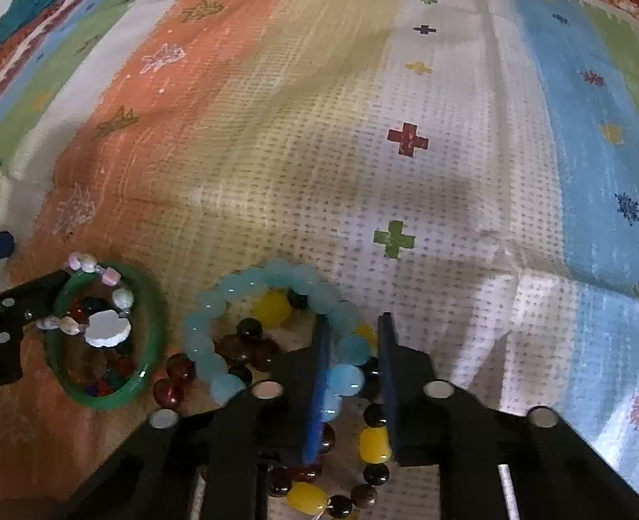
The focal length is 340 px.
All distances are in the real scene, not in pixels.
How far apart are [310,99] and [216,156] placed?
5.9cm

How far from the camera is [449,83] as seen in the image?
16.9 centimetres

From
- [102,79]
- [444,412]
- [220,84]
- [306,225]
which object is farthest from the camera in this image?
[102,79]

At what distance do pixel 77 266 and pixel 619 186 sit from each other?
1.002ft

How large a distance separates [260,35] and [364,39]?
7.5cm

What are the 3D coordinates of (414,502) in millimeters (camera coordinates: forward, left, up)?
(101, -33, -93)

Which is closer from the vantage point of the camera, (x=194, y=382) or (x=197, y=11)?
(x=194, y=382)

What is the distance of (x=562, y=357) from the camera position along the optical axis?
110mm

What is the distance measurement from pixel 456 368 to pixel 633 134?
0.221 metres

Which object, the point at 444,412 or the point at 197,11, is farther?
the point at 197,11

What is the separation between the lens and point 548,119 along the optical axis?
0.514 feet

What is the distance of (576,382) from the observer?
106 millimetres

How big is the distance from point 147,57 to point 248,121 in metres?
0.137

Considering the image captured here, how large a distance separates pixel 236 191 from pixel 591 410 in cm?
19.0

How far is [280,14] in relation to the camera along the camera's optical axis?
0.212 meters

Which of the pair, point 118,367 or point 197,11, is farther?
point 197,11

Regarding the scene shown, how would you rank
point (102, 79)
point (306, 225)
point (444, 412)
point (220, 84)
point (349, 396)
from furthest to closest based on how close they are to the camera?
point (102, 79)
point (220, 84)
point (306, 225)
point (349, 396)
point (444, 412)

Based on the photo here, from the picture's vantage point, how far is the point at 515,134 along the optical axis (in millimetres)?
153

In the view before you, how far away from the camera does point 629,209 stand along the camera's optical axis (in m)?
0.134

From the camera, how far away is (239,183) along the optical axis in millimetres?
152

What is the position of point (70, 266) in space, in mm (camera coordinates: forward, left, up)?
(143, 131, -5)

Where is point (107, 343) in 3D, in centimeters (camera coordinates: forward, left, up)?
(12.9, 9.6, -3.8)

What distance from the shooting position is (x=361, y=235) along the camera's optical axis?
0.458 feet
